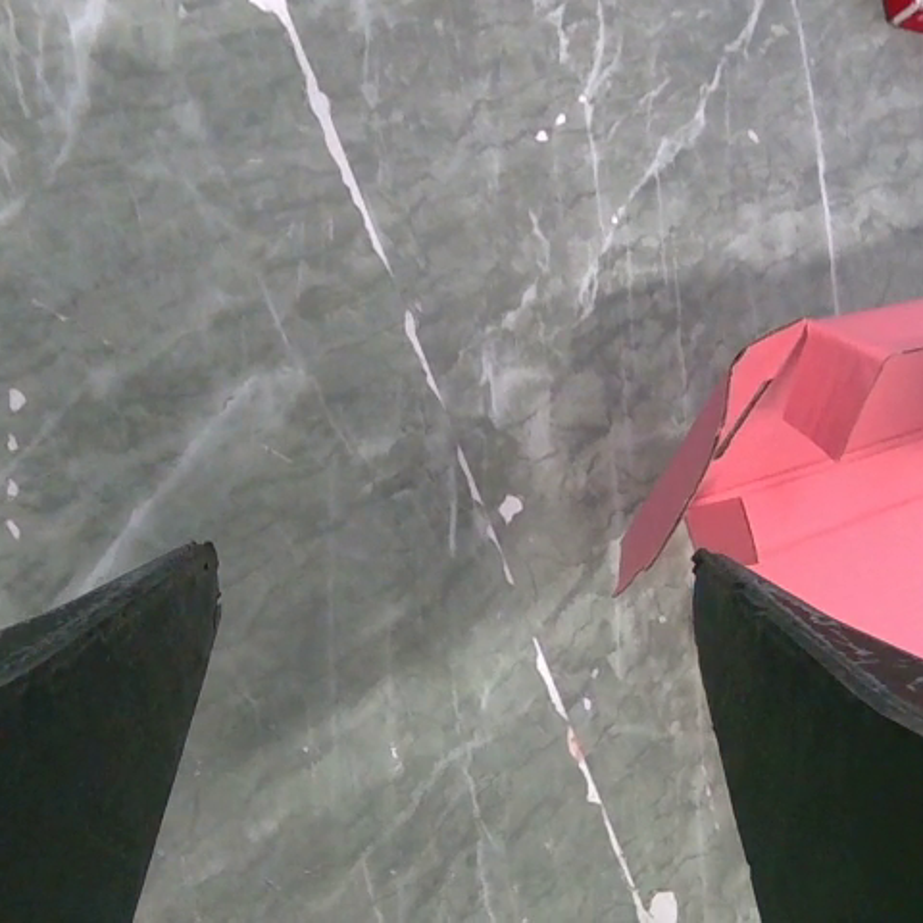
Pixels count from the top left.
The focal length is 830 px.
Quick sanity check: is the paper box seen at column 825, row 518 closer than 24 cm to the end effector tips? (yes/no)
yes
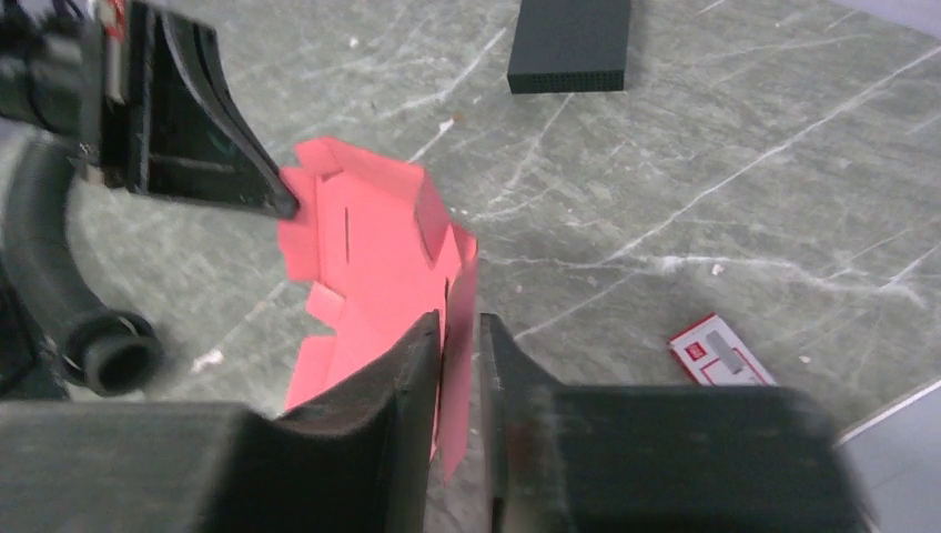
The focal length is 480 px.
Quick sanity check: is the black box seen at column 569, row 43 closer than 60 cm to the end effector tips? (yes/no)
yes
